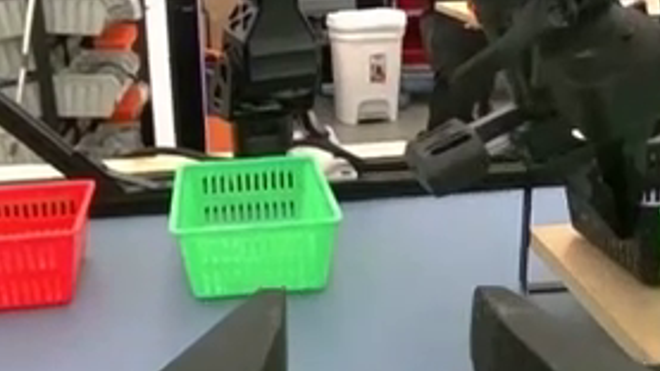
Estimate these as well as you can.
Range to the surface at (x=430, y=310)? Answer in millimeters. 489
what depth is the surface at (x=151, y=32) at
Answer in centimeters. 222.8
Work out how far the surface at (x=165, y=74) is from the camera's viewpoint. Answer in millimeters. 2248
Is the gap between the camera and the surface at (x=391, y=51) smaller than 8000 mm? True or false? True
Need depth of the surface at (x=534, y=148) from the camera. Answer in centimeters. 39.2
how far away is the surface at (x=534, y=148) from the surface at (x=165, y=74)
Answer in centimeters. 197.1
